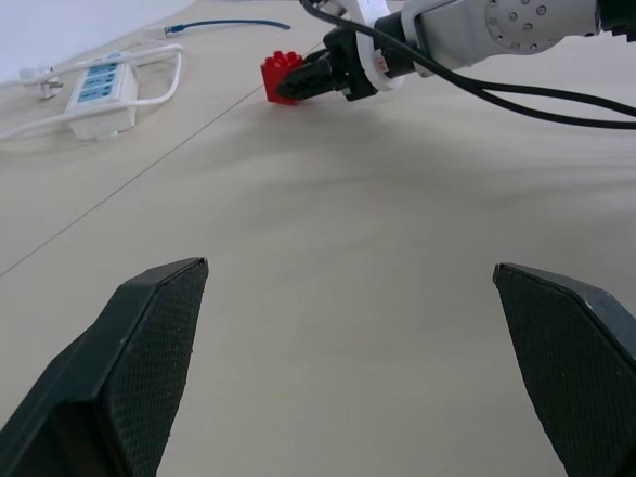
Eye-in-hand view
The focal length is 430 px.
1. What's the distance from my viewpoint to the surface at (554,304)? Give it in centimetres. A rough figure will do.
8
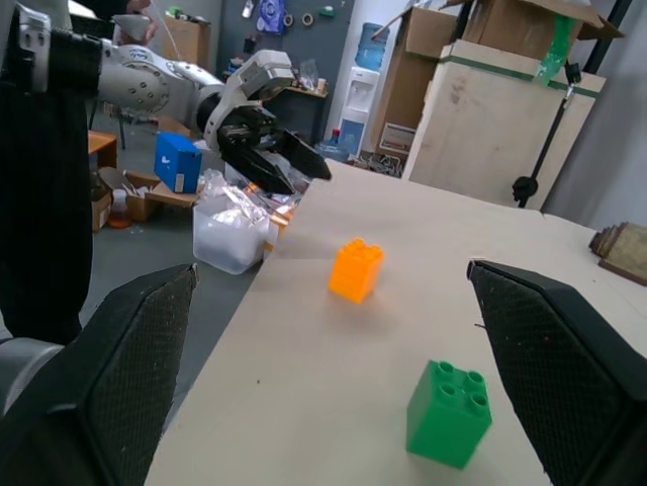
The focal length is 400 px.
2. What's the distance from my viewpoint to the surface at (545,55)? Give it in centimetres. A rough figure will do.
116
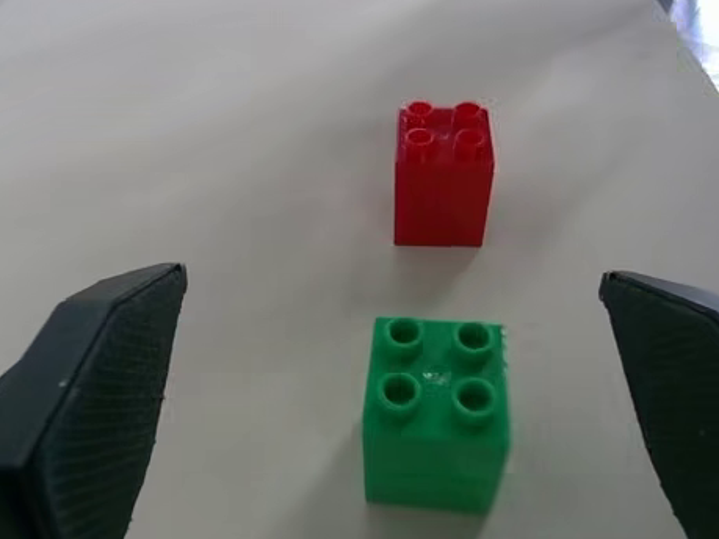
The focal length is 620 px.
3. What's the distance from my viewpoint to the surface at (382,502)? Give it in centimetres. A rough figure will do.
16
